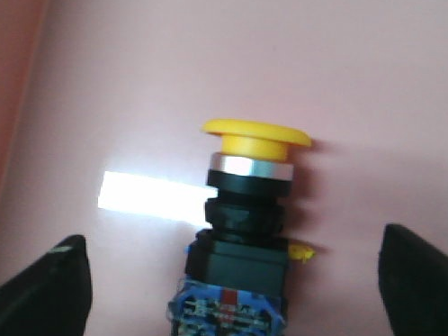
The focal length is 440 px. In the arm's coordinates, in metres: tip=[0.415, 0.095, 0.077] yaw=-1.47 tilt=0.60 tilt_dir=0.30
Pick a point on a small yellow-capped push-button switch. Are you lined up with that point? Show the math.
Small yellow-capped push-button switch: at (257, 140)
Spot straight below the gripper: (246, 261)
Offset right in the image ≈ 0.005 m
Offset up in the image ≈ 0.036 m
Image right, in the arm's axes = (cos(yaw), sin(yaw)) = (cos(-1.47), sin(-1.47)) = (0.101, -0.995)
Image up, in the arm's axes = (-sin(yaw), cos(yaw)) = (0.995, 0.101)
Move = offset right * image right + offset up * image up = 0.005 * (0.101, -0.995) + 0.036 * (0.995, 0.101) = (0.036, -0.001) m
New position = tip + move = (0.415, 0.095) + (0.036, -0.001) = (0.451, 0.094) m
Length of the move = sqrt(0.036^2 + (-0.001)^2) = 0.036 m
Lined up (within 0.02 m)? 0.036 >= 0.02, so no
